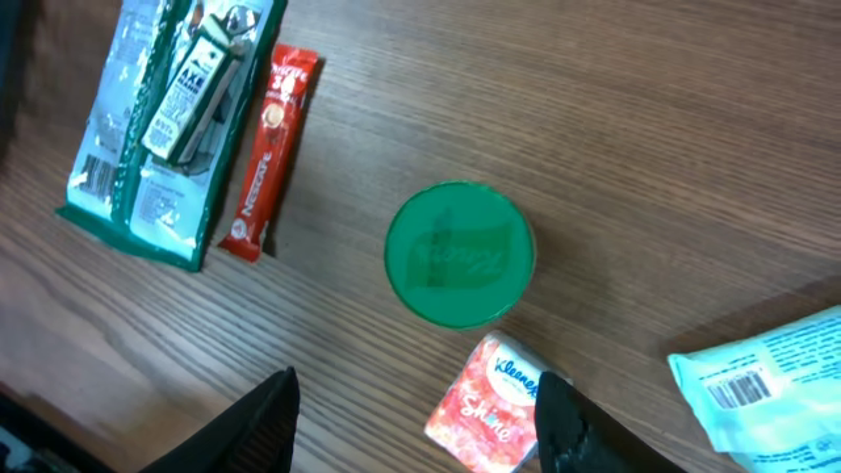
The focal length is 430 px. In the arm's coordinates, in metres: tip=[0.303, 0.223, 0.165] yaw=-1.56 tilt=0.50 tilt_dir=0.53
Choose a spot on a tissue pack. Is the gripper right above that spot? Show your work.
Tissue pack: pixel (484, 401)
Spot straight below the gripper: (472, 318)
Gap right in the image: about -0.002 m
Gap up in the image: about -0.059 m
Image right, in the arm's axes = (cos(yaw), sin(yaw)) = (cos(-1.56), sin(-1.56)) = (0.011, -1.000)
Image up, in the arm's axes = (-sin(yaw), cos(yaw)) = (1.000, 0.011)
Move = gap right * image right + gap up * image up = -0.002 * (0.011, -1.000) + (-0.059) * (1.000, 0.011) = (-0.059, 0.001) m
Goal = tip + move = (0.303, 0.223) + (-0.059, 0.001) = (0.244, 0.224) m
Length of the move = sqrt((-0.059)^2 + 0.001^2) = 0.059 m
Lined up (within 0.02 m)? 0.059 >= 0.02, so no
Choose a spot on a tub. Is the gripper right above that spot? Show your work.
Tub: pixel (460, 254)
Spot straight below the gripper: (472, 318)
Gap right in the image: about -0.006 m
Gap up in the image: about 0.027 m
Image right, in the arm's axes = (cos(yaw), sin(yaw)) = (cos(-1.56), sin(-1.56)) = (0.011, -1.000)
Image up, in the arm's axes = (-sin(yaw), cos(yaw)) = (1.000, 0.011)
Move = gap right * image right + gap up * image up = -0.006 * (0.011, -1.000) + 0.027 * (1.000, 0.011) = (0.027, 0.006) m
Goal = tip + move = (0.303, 0.223) + (0.027, 0.006) = (0.330, 0.229) m
Length of the move = sqrt(0.027^2 + 0.006^2) = 0.028 m
Lined up (within 0.02 m)? 0.028 >= 0.02, so no
